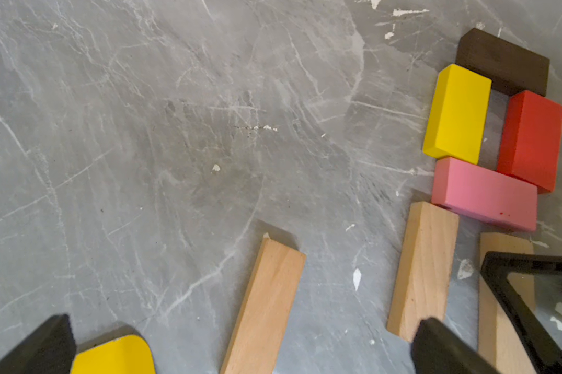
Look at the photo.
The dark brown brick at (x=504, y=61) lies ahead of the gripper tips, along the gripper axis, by seven inches.
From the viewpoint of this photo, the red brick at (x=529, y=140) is nine inches away.
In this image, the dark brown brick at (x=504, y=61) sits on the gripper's right.
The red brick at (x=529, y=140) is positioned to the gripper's right.
